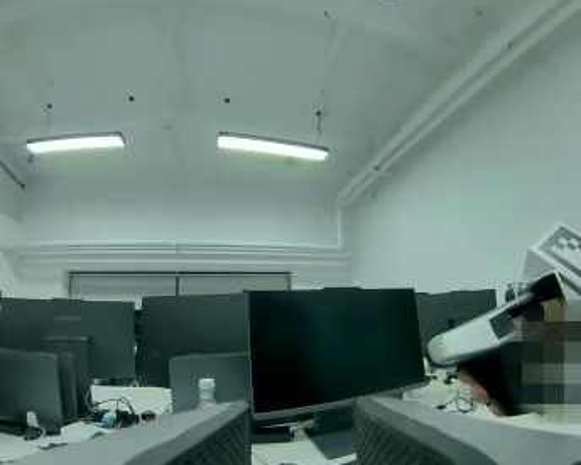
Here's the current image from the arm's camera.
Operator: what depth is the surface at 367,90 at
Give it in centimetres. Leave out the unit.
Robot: 262.0
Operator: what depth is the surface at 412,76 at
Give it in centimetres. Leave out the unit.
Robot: 238.3
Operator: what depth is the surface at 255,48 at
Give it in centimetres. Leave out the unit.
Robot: 215.1
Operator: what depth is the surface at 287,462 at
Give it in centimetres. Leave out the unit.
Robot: 46.1
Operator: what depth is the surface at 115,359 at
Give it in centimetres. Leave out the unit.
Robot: 83.1
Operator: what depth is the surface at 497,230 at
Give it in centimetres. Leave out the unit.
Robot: 182.1
